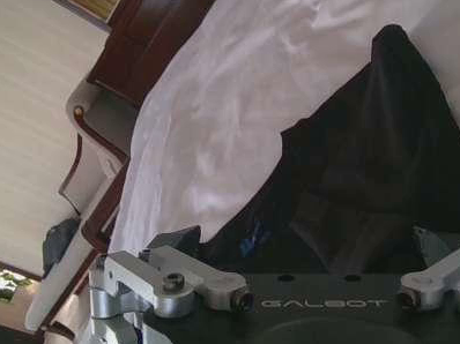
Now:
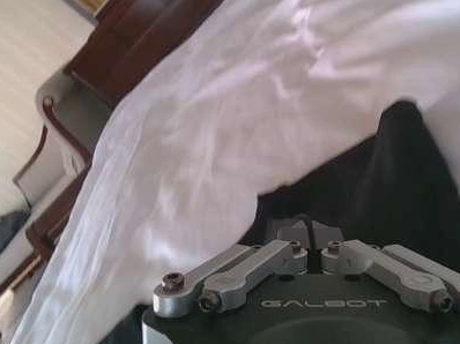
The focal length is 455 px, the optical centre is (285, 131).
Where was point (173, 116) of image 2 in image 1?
[198, 94]
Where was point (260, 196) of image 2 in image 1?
[283, 133]
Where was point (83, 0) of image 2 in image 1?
[93, 10]
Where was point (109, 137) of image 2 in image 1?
[142, 129]
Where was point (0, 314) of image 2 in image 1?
[70, 316]
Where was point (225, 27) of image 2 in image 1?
[232, 5]
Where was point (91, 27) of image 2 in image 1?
[106, 34]
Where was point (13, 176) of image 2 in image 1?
[58, 188]
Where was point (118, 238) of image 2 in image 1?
[168, 204]
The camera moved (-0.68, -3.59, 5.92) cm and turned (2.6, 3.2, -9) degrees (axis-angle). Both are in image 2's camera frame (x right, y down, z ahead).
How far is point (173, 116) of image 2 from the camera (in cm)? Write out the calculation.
Match in image 1: (198, 94)
Lens distortion: small
With the camera's turn undone = (198, 94) rotated by (-2.6, -3.2, 9) degrees = (177, 99)
Shift in y = 99 - 116 = -17 px
Pixels from centre = 99 - 131 = -32 px
Depth = (focal length * move down - pixels from centre * move ahead) / shift = (455 * (-3.59) - (-32) * 5.92) / (-17) = (-1633.45 - (-189.44)) / (-17) = -1444.01 / (-17) = 84.9 cm
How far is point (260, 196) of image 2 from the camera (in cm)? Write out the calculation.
Match in image 1: (283, 133)
Lens distortion: small
With the camera's turn undone = (283, 133) rotated by (-2.6, -3.2, 9) degrees = (256, 151)
Shift in y = 151 - 196 = -45 px
Pixels from centre = 151 - 131 = 20 px
Depth = (focal length * move down - pixels from centre * move ahead) / shift = (455 * (-3.59) - 20 * 5.92) / (-45) = (-1633.45 - 118.4) / (-45) = -1751.85 / (-45) = 38.9 cm
